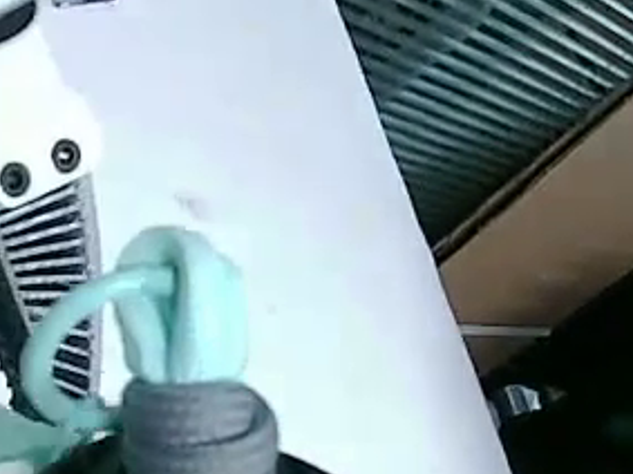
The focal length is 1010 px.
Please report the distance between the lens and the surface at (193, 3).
580 millimeters

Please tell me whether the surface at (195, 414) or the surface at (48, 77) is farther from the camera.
the surface at (48, 77)

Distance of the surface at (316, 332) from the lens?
517 millimeters

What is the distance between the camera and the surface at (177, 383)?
118 millimeters

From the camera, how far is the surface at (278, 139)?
572 millimeters

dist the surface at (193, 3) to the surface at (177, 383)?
489 millimeters

